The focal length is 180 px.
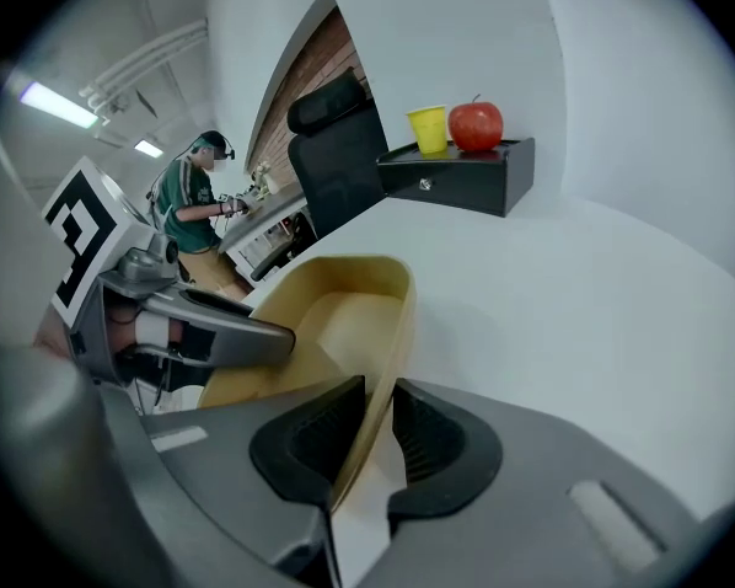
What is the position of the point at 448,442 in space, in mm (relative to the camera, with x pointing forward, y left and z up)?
(57, -30, -57)

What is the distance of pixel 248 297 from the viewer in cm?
27.6

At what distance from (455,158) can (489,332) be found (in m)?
0.22

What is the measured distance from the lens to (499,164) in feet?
0.49

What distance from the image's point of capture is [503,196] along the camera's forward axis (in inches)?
6.78

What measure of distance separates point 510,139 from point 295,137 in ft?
2.71

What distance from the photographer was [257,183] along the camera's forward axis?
273.2 cm

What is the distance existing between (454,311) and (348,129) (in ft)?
2.37

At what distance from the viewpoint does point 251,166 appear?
3152 millimetres

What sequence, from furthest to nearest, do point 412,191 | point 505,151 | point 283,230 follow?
1. point 283,230
2. point 412,191
3. point 505,151

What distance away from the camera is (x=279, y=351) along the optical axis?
124 mm

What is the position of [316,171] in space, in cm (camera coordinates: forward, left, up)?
(68.8, 22.0, 51.4)

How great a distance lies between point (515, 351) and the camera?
105mm

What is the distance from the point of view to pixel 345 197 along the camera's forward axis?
2.266 ft

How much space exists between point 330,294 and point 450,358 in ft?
0.37

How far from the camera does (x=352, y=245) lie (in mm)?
265

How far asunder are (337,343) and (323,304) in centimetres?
3.8

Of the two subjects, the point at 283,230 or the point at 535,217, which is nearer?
the point at 535,217

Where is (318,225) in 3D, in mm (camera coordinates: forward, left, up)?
(852, 235, 327)

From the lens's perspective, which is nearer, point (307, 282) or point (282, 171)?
point (307, 282)

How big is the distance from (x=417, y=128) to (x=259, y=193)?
3.34 m

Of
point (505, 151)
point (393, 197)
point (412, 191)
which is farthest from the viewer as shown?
point (393, 197)

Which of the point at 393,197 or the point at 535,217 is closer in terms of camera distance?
the point at 535,217
